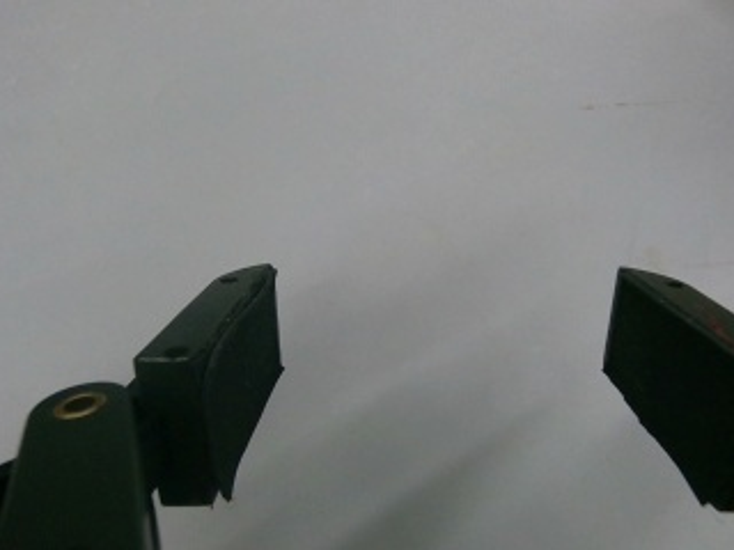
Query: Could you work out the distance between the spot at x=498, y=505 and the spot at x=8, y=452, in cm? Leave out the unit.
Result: 12.2
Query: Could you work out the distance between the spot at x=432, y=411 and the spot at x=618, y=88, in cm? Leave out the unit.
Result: 15.6
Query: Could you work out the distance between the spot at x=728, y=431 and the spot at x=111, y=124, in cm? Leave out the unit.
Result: 19.9
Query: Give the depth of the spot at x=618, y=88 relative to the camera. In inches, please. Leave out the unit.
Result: 7.8
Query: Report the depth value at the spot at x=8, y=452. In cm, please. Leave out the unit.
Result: 12.7
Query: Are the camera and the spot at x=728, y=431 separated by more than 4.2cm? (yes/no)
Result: Yes.
